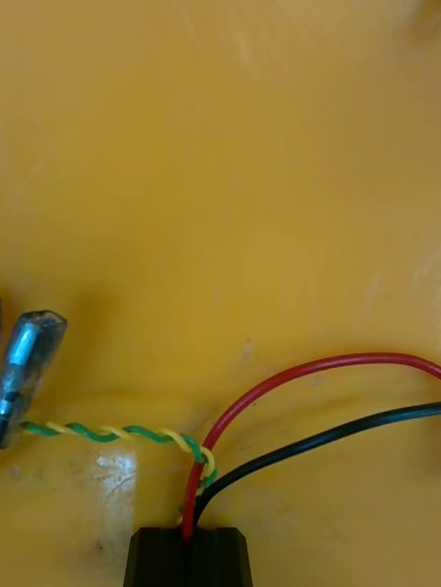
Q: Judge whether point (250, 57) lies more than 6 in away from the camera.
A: No.
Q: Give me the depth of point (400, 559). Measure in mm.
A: 104
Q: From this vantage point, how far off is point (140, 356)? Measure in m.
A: 0.08
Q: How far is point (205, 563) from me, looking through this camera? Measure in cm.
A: 9
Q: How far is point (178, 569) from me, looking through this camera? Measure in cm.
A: 9
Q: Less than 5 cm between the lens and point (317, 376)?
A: No.
